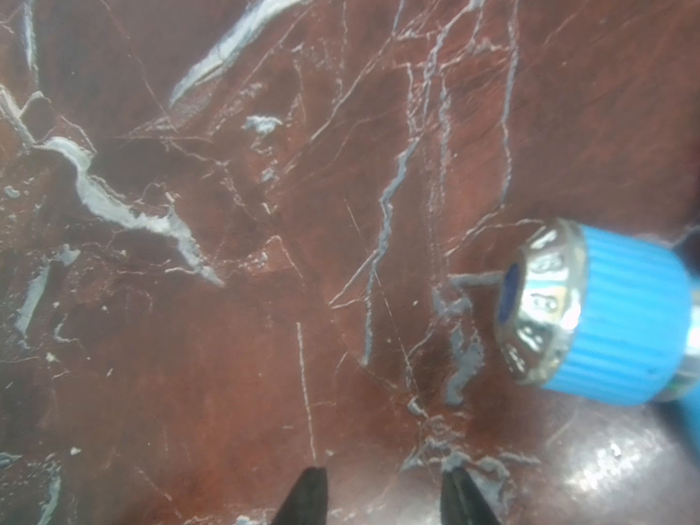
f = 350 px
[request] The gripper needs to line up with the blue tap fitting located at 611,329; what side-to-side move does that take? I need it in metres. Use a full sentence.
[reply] Laterally, the blue tap fitting located at 611,329 lies away from the gripper tips by 0.045m to the right.
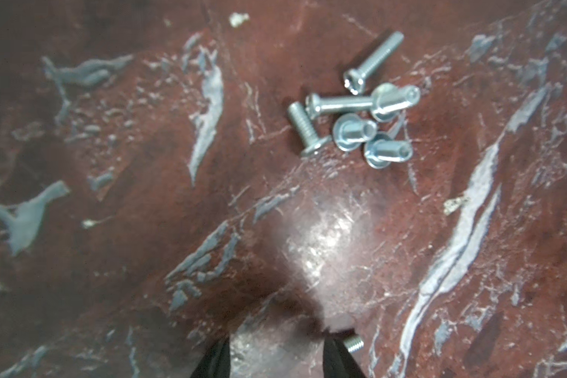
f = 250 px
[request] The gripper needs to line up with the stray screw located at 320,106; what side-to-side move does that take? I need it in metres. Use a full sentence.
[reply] Laterally, the stray screw located at 320,106 lies away from the gripper tips by 0.014m to the right.
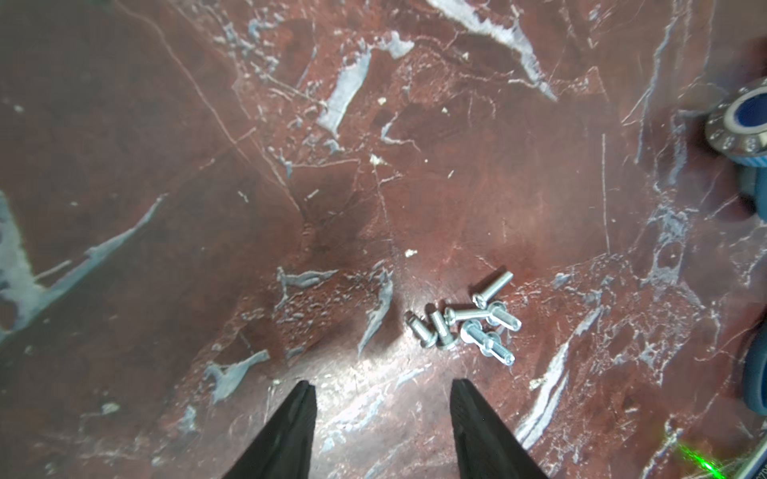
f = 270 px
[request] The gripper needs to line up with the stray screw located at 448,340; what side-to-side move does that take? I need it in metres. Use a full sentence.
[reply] Laterally, the stray screw located at 448,340 lies away from the gripper tips by 0.030m to the right.
